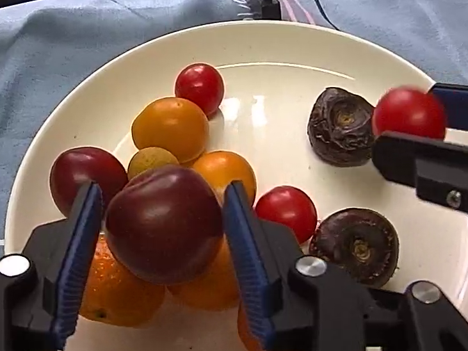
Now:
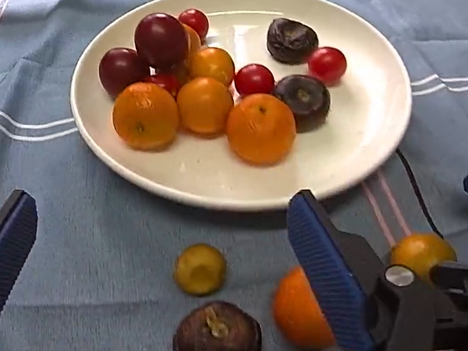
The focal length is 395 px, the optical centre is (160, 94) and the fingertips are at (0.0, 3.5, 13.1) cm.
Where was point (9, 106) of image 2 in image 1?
out of view
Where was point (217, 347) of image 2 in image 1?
out of view
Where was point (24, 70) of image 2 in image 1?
out of view
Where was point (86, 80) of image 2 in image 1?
[33, 195]
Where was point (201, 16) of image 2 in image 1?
[213, 75]
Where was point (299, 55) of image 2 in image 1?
[353, 156]
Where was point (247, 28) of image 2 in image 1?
[279, 90]
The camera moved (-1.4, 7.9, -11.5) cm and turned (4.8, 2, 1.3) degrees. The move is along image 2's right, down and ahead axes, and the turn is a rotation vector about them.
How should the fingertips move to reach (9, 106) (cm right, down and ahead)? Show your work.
Match in image 1: out of view, so can't triangulate
Depth ≈ 30.7 cm
Right of the camera ≈ -12.4 cm
Down from the camera ≈ 1.0 cm
Offset = (right, down, depth) − fingertips = (-12.4, 1.0, 30.7) − (0.0, 3.5, 13.1) = (-12.4, -2.5, 17.6) cm
Between the fingers? no
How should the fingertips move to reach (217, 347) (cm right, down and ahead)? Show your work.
Match in image 1: out of view, so can't triangulate
Depth ≈ 14.9 cm
Right of the camera ≈ 2.5 cm
Down from the camera ≈ 11.3 cm
Offset = (right, down, depth) − fingertips = (2.5, 11.3, 14.9) − (0.0, 3.5, 13.1) = (2.5, 7.8, 1.8) cm
Between the fingers? no
